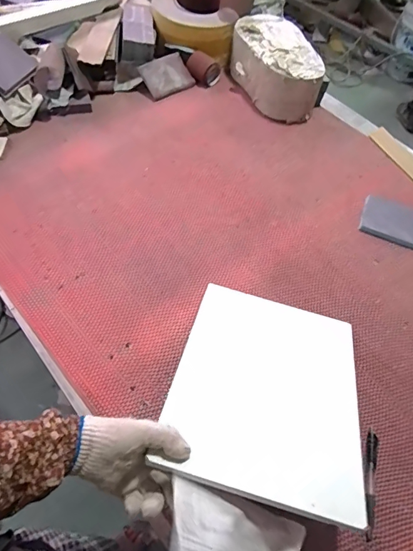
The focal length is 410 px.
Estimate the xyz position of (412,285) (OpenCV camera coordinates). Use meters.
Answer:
(0.375, 0.019, 0.745)

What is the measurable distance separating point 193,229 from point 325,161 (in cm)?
35.2

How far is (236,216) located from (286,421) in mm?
403

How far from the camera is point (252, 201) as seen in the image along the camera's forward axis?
32.57 inches

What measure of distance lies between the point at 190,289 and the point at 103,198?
0.27 m

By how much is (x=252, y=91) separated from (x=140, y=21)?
0.32 meters

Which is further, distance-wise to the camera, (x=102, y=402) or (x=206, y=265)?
(x=206, y=265)

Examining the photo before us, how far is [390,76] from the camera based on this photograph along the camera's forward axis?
2.12 m

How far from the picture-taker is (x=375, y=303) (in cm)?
72.5

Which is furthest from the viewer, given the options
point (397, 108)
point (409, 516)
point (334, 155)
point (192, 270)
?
point (397, 108)

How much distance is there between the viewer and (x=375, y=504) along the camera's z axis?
1.789ft

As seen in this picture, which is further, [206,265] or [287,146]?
[287,146]

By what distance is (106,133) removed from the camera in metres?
0.91

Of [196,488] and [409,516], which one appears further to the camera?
[409,516]

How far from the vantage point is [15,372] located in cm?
128.0

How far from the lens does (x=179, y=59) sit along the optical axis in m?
1.01

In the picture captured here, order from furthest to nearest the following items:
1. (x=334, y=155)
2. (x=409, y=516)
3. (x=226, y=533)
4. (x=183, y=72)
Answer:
(x=183, y=72) → (x=334, y=155) → (x=409, y=516) → (x=226, y=533)

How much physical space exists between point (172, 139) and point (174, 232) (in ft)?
0.82

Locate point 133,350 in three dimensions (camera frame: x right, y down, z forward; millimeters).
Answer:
(-116, 119, 651)

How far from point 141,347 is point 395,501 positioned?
42.1 cm

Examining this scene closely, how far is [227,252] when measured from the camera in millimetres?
759

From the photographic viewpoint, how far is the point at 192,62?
39.75 inches

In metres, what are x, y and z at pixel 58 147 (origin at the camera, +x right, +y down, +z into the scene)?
(-0.318, -0.275, 0.877)
